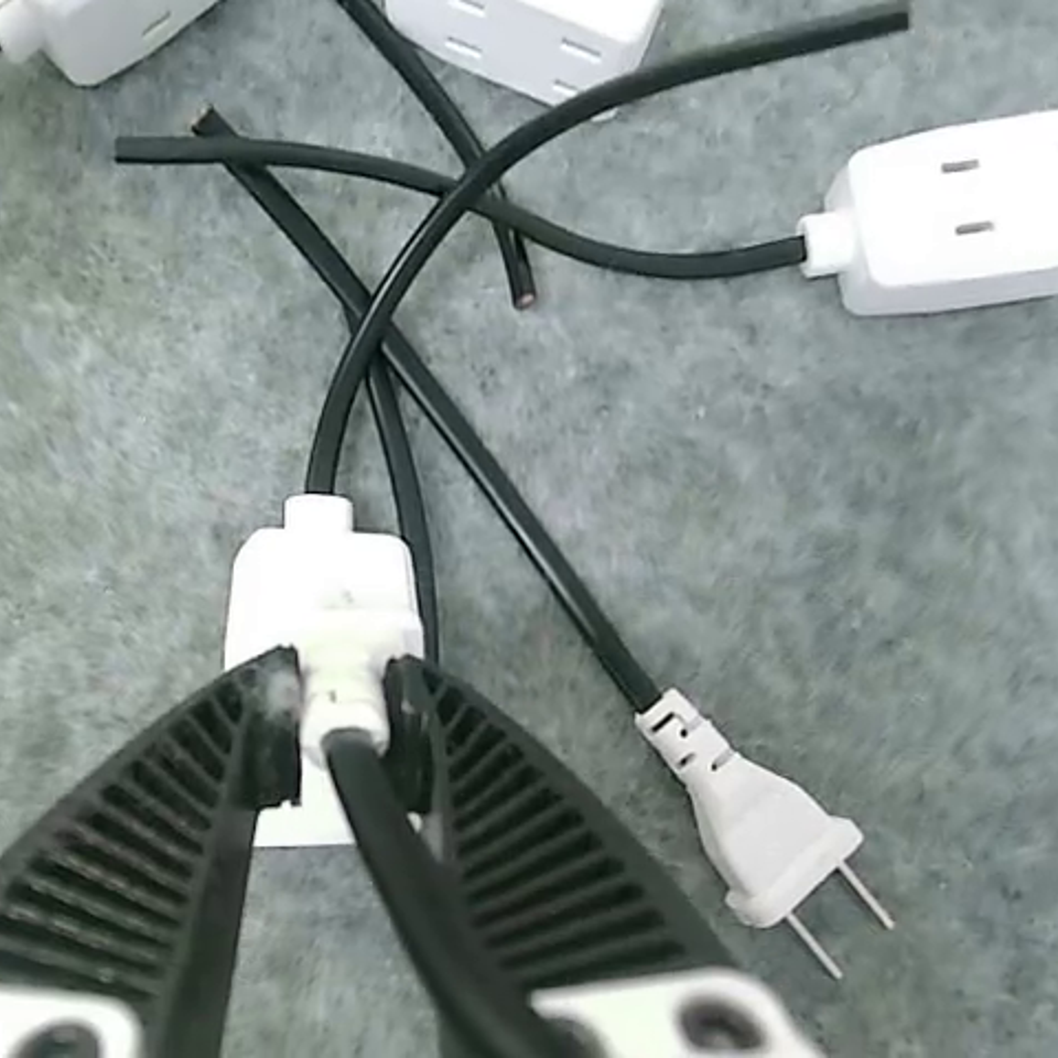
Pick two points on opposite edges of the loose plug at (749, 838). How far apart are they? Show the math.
True size ≈ 2.0 cm
Opposite edges: (722, 876), (791, 783)
Size in pixels = √((791 − 722)² + (876 − 783)²) = 116 px
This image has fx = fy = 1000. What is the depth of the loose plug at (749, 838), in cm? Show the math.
Depth = focal length × true size / size in pixels = 1000 × 2.0 / 116 = 17.2 cm
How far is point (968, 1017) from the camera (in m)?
0.177
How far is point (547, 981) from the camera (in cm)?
8.3
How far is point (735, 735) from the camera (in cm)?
18.2
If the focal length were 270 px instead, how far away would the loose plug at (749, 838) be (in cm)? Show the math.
Depth = focal length × true size / size in pixels = 270 × 2.0 / 116 = 4.7 cm
